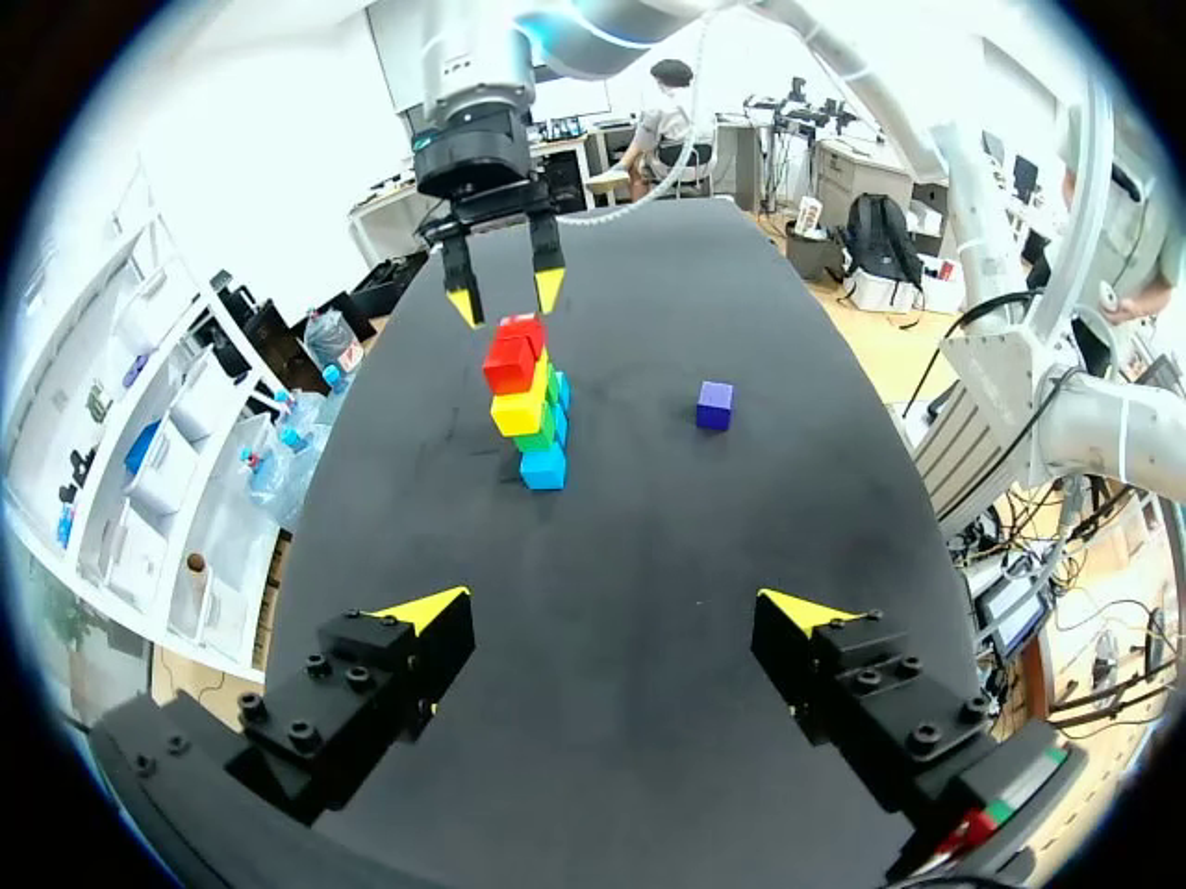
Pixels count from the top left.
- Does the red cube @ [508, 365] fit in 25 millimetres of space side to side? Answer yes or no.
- No.
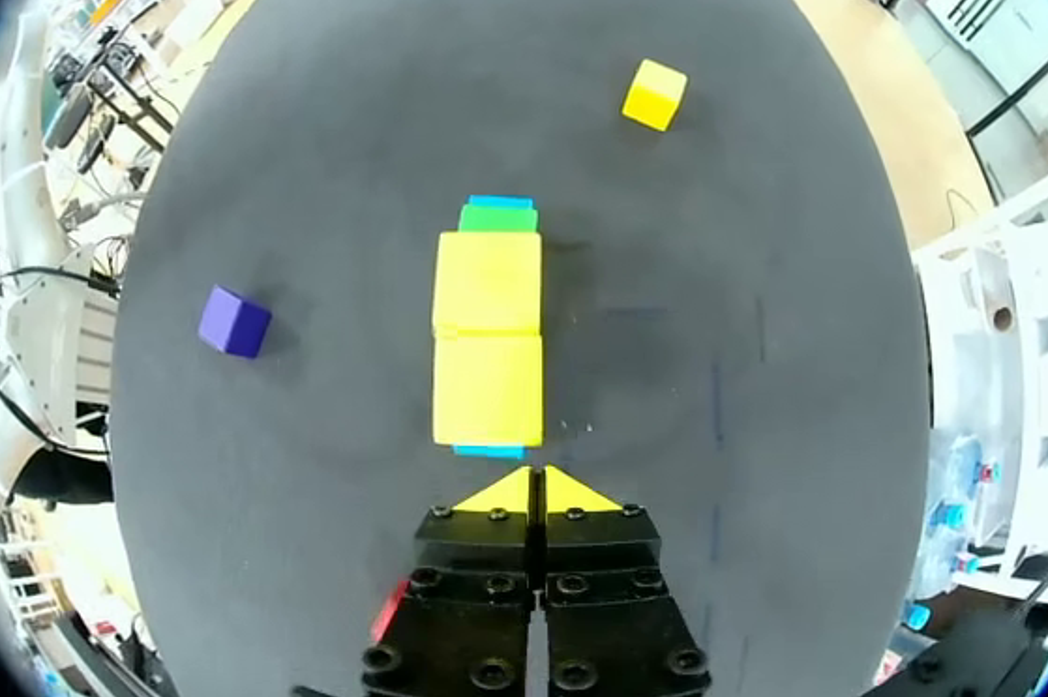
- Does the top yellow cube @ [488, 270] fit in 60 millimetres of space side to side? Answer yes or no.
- Yes.
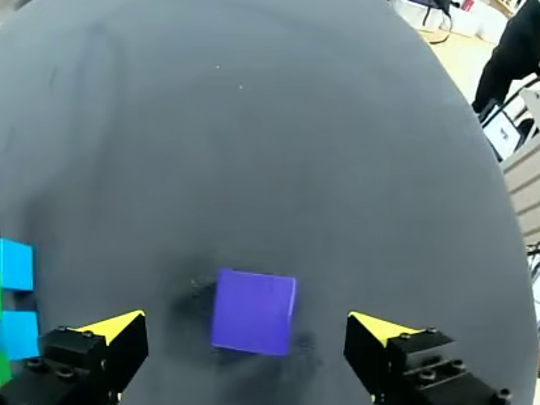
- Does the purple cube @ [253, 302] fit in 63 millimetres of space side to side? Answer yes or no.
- Yes.
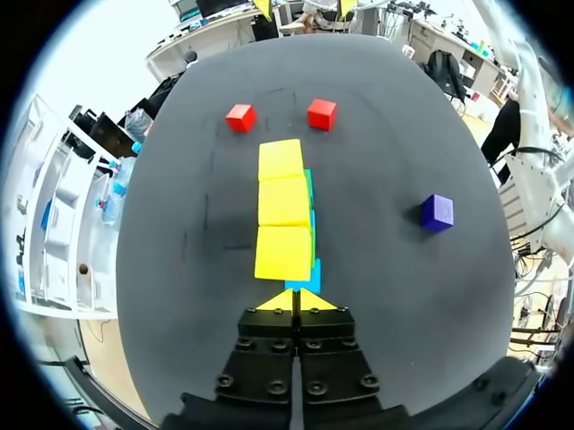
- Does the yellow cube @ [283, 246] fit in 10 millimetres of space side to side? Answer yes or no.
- No.
